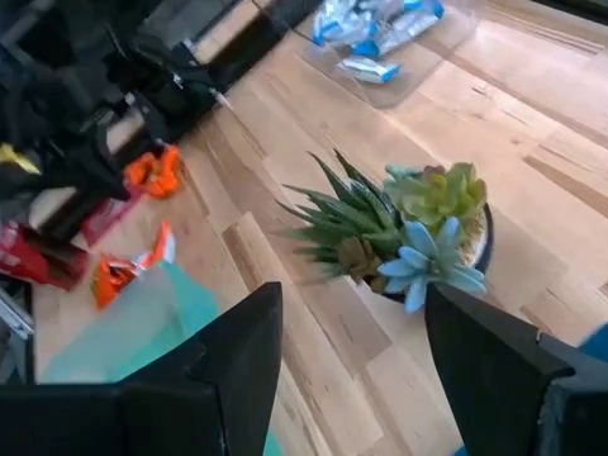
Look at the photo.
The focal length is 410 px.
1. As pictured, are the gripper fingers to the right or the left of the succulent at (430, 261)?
Left.
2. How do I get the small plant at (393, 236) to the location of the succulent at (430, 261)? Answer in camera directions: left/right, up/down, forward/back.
1.8 centimetres right, 1.5 centimetres down and 1.9 centimetres back.
